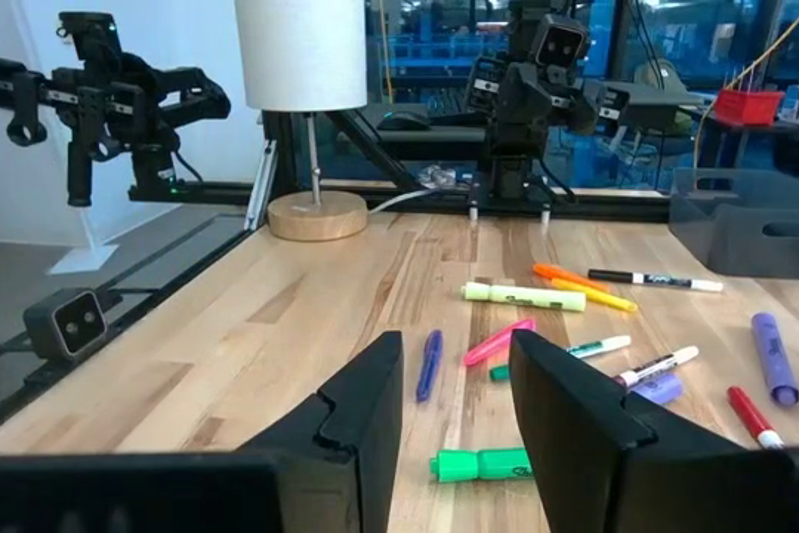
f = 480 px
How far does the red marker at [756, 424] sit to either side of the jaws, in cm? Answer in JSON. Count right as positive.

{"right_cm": 21.7}

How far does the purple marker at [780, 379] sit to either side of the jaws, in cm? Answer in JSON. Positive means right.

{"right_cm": 25.9}

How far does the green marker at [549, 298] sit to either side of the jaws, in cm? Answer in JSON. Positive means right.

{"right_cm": 12.0}

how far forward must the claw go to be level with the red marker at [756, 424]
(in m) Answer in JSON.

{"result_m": 0.165}

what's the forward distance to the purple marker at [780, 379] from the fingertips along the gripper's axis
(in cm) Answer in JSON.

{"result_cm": 20.5}

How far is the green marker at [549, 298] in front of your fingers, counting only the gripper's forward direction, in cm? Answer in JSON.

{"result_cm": 33.5}

